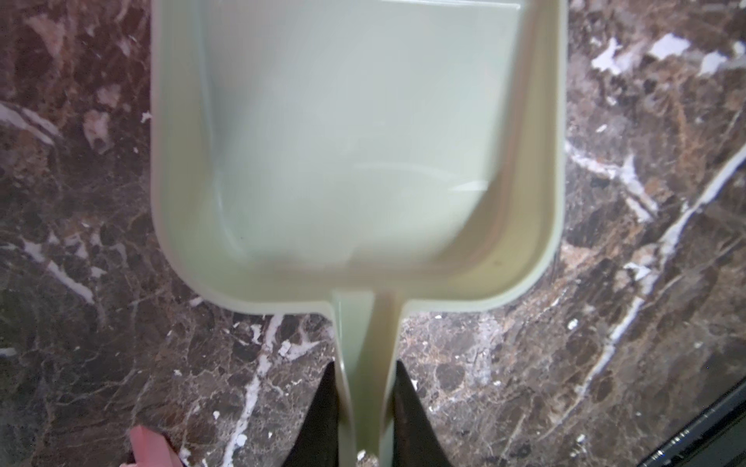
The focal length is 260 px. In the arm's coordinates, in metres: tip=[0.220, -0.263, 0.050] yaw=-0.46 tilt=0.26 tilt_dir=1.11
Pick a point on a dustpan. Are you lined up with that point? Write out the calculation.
Dustpan: pixel (423, 140)
Spot straight below the gripper: (363, 377)
Offset right in the image ≈ 0.022 m
Offset up in the image ≈ 0.078 m
Image right, in the arm's axes = (cos(yaw), sin(yaw)) = (cos(-0.46), sin(-0.46)) = (0.896, -0.444)
Image up, in the arm's axes = (-sin(yaw), cos(yaw)) = (0.444, 0.896)
Move = offset right × image right + offset up × image up = 0.022 × (0.896, -0.444) + 0.078 × (0.444, 0.896) = (0.054, 0.060) m
New position = tip + move = (0.220, -0.263) + (0.054, 0.060) = (0.274, -0.203) m
Distance to move = √(0.054² + 0.060²) = 0.081 m
Lined up (within 0.02 m)? 0.081 ≥ 0.02, so no
